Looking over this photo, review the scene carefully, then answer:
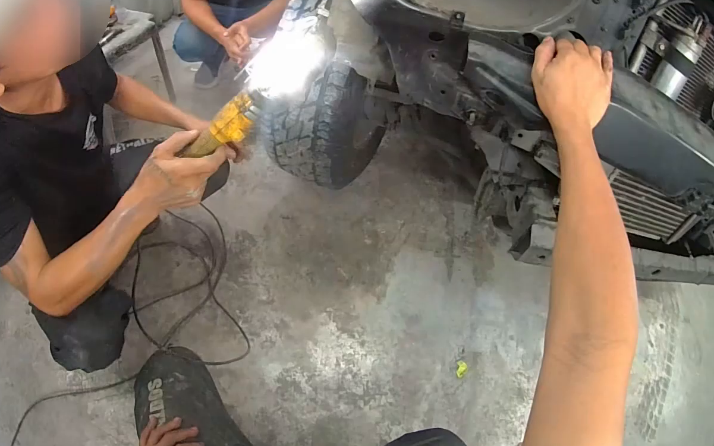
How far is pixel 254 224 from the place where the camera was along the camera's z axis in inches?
42.58

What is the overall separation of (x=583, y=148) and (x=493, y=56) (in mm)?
179

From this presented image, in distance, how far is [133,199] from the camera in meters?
0.414

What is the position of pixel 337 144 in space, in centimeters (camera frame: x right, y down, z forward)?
(-4.7, -18.7, 85.2)

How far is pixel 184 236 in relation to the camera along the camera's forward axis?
0.983 m

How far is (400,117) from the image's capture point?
1069mm

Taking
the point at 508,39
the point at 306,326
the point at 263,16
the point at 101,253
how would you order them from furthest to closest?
the point at 263,16 → the point at 306,326 → the point at 508,39 → the point at 101,253

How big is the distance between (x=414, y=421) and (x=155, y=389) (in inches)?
23.56

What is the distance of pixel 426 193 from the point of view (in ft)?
4.189

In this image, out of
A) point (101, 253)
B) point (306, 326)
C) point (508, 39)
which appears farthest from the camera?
point (306, 326)

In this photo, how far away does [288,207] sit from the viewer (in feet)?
3.789

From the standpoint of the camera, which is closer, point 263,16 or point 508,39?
point 508,39

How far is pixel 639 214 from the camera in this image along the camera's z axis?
0.491 m

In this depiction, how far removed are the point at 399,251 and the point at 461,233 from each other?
0.235 meters

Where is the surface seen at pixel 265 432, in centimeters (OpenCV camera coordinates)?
(-19.8, 48.7, 71.9)

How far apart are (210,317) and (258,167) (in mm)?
552

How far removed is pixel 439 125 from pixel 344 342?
666 millimetres

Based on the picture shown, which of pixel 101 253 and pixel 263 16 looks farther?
pixel 263 16

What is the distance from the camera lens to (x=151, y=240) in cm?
94.4

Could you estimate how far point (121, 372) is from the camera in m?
0.720

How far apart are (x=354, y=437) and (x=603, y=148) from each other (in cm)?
76.5

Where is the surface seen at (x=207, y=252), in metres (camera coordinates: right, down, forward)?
(-0.420, 0.091, 0.972)

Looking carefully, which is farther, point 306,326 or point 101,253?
point 306,326
